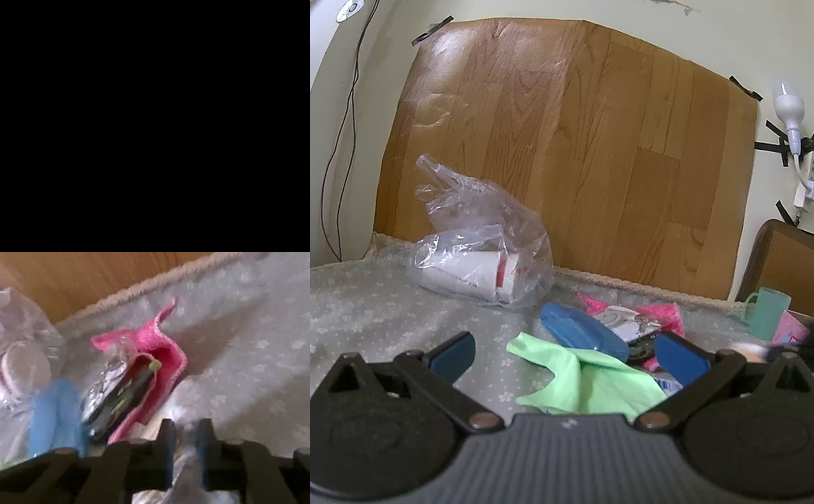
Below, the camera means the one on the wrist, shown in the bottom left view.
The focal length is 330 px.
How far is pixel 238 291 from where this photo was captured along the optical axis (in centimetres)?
38.6

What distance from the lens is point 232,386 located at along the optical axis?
0.253 metres

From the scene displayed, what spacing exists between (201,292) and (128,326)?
0.113 m

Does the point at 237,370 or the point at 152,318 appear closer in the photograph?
the point at 237,370

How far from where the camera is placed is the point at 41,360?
425 millimetres

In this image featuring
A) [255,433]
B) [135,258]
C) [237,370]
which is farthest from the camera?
[135,258]

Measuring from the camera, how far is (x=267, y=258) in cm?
36.5

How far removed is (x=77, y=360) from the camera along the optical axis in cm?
45.9

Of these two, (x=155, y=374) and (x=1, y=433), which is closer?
(x=155, y=374)

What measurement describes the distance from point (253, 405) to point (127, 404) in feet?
0.335

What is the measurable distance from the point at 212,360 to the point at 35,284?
0.982 feet

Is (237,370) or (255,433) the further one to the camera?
(237,370)

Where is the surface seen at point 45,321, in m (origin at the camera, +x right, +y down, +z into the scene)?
(-0.155, -0.077, 0.449)

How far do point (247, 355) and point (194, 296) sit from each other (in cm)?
16.5

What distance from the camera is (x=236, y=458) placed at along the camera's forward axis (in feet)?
0.307

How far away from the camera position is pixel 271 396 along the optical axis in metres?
0.219

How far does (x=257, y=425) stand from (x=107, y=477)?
149 millimetres

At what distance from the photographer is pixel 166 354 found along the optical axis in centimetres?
29.6

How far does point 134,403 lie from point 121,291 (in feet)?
0.721

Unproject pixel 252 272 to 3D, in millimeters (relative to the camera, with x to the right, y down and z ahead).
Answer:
(116, -128, 376)

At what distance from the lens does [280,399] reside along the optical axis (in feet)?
0.696

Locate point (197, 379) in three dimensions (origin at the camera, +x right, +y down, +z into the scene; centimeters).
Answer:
(3.6, 0.2, 28.4)

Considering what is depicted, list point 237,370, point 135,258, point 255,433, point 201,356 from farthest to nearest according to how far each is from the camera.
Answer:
1. point 135,258
2. point 201,356
3. point 237,370
4. point 255,433
